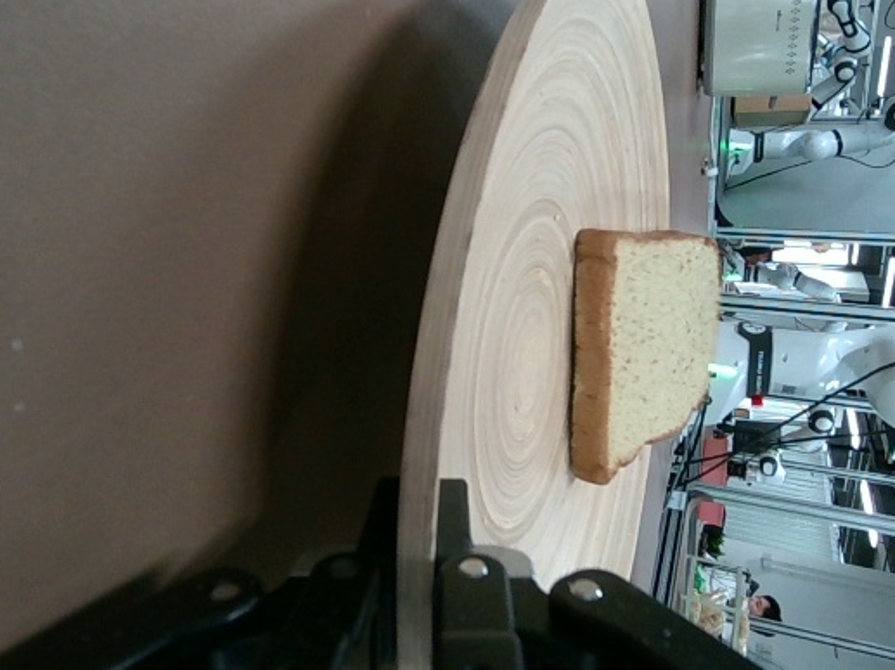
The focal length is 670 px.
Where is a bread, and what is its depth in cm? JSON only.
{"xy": [639, 354], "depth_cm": 31.6}
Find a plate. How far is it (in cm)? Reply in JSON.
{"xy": [528, 276], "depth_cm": 24.7}
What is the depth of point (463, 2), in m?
0.214
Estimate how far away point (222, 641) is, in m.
0.105
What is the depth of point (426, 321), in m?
0.129
